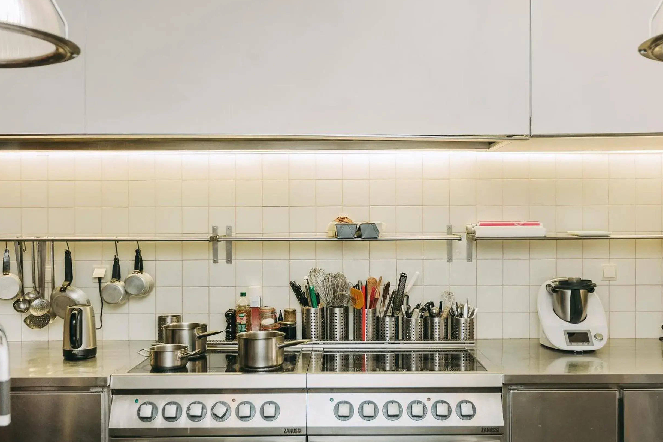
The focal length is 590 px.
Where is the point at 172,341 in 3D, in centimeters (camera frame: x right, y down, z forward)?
(-63, 48, 237)

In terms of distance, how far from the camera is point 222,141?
244 cm

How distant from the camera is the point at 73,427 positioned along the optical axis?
206 cm

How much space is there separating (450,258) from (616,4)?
1.22 metres

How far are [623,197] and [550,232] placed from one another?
37cm

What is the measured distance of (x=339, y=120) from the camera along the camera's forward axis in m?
2.26

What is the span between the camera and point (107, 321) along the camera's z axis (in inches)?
107

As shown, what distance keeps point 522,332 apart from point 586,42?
50.3 inches

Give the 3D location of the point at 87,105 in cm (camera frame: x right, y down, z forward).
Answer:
(-92, -43, 226)

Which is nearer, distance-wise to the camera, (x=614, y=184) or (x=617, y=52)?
(x=617, y=52)

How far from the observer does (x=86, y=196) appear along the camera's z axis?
2710 millimetres

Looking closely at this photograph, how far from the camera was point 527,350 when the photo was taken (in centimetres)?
246

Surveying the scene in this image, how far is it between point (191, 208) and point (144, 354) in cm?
68

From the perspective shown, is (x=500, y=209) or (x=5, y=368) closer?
(x=5, y=368)

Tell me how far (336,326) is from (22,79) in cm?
156

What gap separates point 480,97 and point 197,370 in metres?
1.48

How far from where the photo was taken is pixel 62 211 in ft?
8.88

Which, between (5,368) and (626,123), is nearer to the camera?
(5,368)

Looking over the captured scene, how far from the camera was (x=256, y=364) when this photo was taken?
7.05 ft

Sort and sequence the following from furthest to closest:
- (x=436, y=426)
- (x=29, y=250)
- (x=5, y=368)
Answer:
(x=29, y=250) > (x=436, y=426) > (x=5, y=368)

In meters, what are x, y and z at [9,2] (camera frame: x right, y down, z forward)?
(-0.46, -0.31, 0.87)

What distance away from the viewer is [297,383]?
2052mm

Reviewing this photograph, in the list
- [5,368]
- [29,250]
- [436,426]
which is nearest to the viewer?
[5,368]
